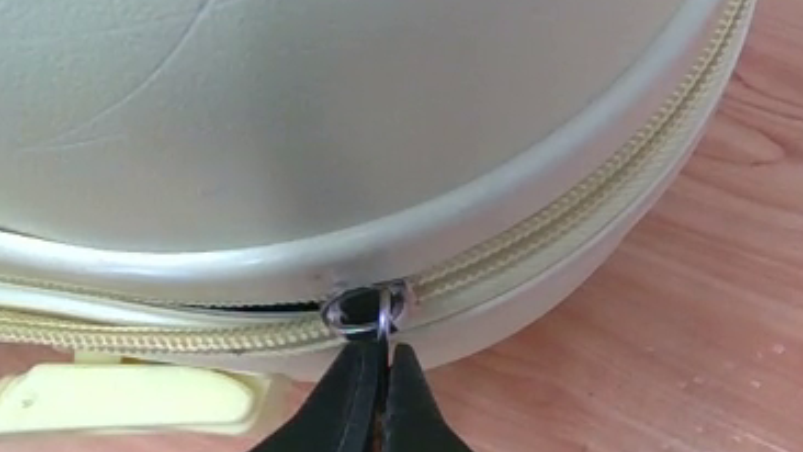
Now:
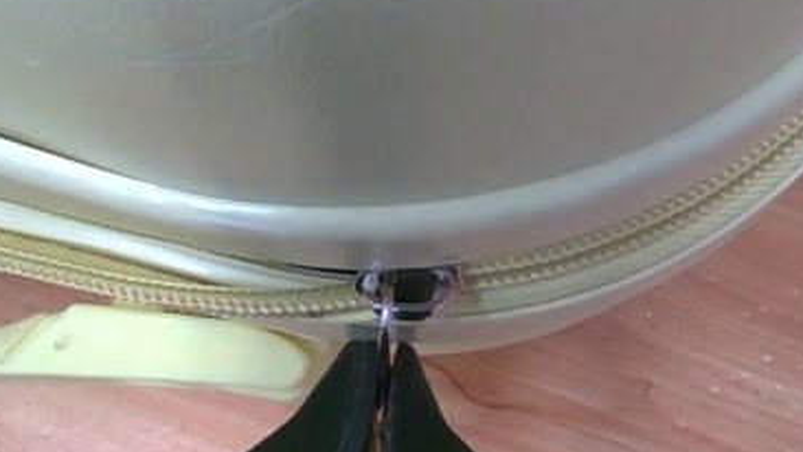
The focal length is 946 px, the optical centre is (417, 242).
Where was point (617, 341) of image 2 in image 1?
[556, 405]
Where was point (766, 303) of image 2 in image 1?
[701, 375]
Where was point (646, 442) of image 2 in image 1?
out of view
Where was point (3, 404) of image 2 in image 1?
out of view
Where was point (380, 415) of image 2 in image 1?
on the gripper
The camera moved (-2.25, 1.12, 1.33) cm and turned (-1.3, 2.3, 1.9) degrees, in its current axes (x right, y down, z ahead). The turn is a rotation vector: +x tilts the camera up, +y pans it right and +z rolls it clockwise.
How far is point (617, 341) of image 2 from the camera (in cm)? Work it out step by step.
In image 1: (556, 405)
Lens distortion: small
Without the rotation = (556, 405) rotated by (1.3, -2.3, -1.9) degrees = (522, 378)
Parallax in x = 522 - 617 = -95 px
Pixels from centre = 522 - 417 = 105 px
Depth = (focal length * move right - pixels from centre * move ahead) / parallax = (946 * (-2.25) - 105 * 1.33) / (-95) = (-2128.5 - 139.65) / (-95) = -2268.15 / (-95) = 23.9 cm
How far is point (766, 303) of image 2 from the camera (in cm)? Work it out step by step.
In image 1: (701, 375)
Lens distortion: small
Without the rotation = (701, 375) rotated by (1.3, -2.3, -1.9) degrees = (663, 343)
Parallax in x = 663 - 766 = -103 px
Pixels from centre = 663 - 417 = 246 px
Depth = (focal length * move right - pixels from centre * move ahead) / parallax = (946 * (-2.25) - 246 * 1.33) / (-103) = (-2128.5 - 327.18) / (-103) = -2455.68 / (-103) = 23.8 cm
